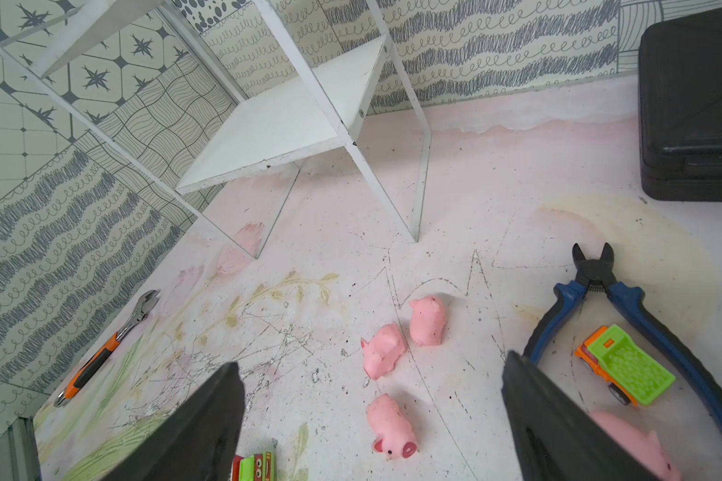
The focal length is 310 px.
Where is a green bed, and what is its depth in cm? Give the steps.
Location: (621, 365)
Edges: (616, 380), (642, 350)
Size in the image = √((642 - 616)² + (380 - 350)²) = 40 px
Real size ≈ 2.5 cm
Depth = focal length · real size / size in the image = 310 · 2.5 / 40 = 19.4 cm
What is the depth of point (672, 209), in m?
0.268
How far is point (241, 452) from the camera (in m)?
0.314
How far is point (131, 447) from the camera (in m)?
0.387
